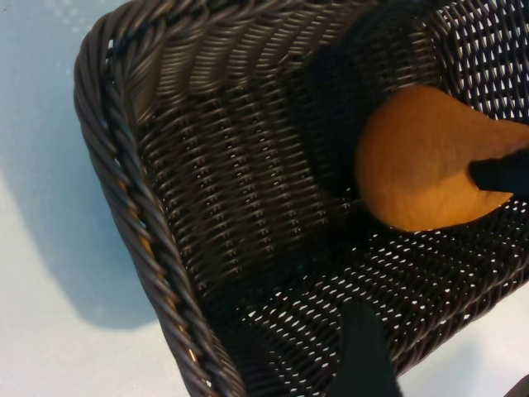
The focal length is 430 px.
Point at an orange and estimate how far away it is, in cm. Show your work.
Position in the image: (421, 165)
Edge pixels: (409, 231), (461, 102)
Span in pixels = √((461 - 409)² + (231 - 102)²) = 139 px
Actual span ≈ 5.6 cm
Distance = focal length × actual span / span in pixels = 430 × 5.6 / 139 = 17.3 cm
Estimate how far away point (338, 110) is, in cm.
19.9
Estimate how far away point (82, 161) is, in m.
0.166
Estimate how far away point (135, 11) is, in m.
0.114
